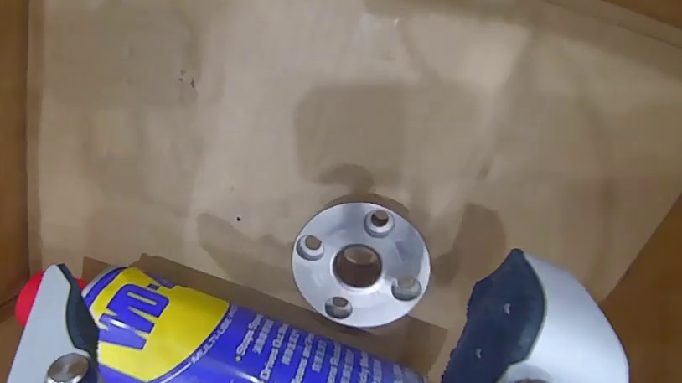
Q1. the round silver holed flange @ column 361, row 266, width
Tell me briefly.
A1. Best guess: 0.057 metres.

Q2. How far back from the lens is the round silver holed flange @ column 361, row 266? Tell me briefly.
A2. 0.173 metres or so.

